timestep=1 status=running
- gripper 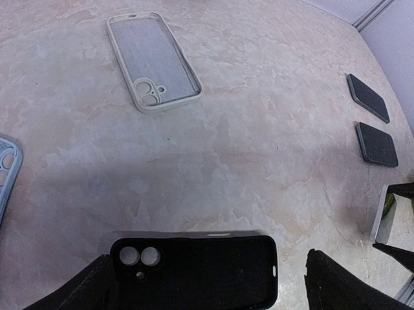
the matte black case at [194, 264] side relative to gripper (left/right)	left
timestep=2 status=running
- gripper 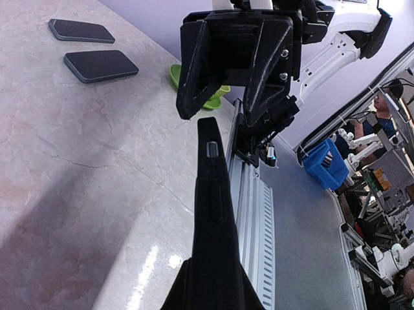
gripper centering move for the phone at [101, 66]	left: 7 in, up: 3 in
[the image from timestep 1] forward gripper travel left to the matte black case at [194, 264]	2 in
